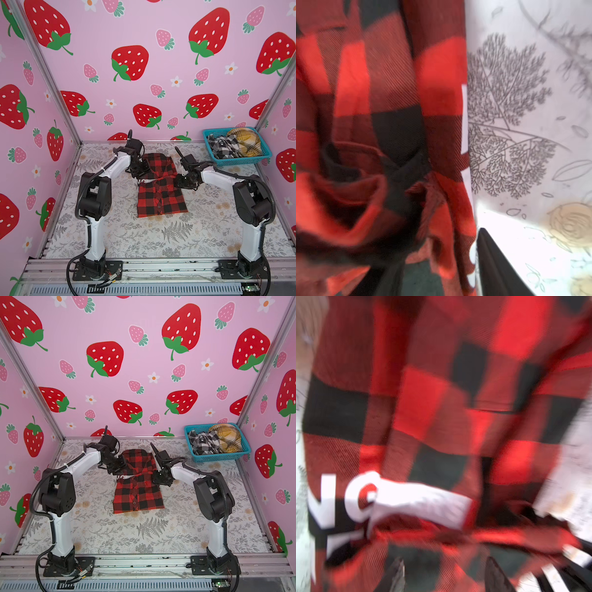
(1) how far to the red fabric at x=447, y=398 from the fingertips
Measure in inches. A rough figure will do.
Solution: approx. 4 inches
